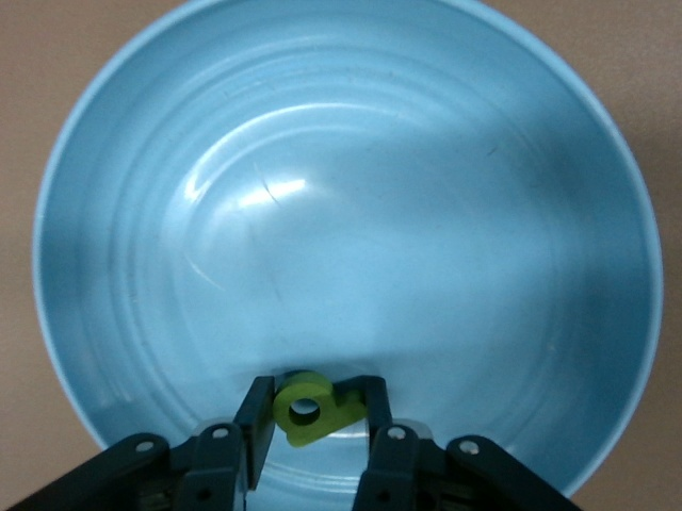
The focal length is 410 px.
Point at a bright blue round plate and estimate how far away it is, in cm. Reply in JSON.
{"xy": [342, 188], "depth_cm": 14.3}
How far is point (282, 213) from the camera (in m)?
0.15
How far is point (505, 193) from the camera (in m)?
0.13
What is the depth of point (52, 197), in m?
0.14
